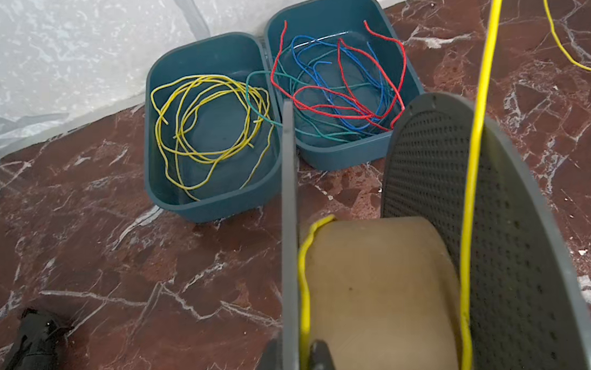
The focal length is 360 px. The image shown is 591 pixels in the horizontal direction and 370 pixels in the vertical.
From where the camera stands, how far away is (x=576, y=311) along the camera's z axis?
0.079 meters

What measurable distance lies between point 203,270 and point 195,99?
23.4 centimetres

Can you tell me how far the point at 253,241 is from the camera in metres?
0.434

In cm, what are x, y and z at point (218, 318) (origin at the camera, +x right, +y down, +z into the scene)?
(-8.3, 13.2, 40.2)

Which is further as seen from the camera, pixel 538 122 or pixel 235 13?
pixel 235 13

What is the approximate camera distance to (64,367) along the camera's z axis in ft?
1.336

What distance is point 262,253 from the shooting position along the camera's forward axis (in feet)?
1.399

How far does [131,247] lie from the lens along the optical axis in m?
0.456

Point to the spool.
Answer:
(385, 326)

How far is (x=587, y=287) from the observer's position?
1.176 feet

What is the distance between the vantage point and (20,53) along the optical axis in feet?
1.596

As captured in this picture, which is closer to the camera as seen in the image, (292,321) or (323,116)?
(292,321)

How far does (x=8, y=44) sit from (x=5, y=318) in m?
0.323

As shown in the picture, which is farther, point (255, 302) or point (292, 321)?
point (255, 302)

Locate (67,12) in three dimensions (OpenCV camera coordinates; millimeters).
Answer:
(-299, -213, 465)

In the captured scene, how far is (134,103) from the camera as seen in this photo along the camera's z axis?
1.907 ft

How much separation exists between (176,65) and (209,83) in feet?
0.167

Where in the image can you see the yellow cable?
(490, 47)

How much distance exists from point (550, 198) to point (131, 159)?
529mm
